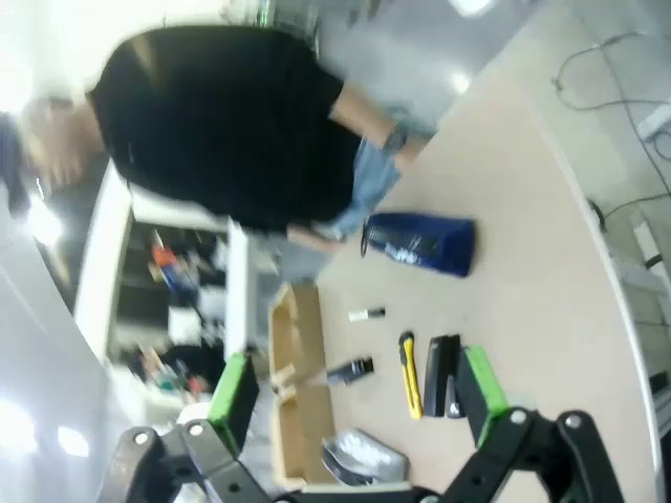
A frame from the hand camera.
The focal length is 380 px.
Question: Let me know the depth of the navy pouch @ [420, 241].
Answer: 0.495 m

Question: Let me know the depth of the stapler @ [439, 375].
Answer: 0.485 m

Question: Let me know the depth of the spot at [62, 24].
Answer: 2.721 m

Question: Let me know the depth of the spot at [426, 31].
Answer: 1.951 m

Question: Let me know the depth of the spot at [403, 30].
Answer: 2.197 m

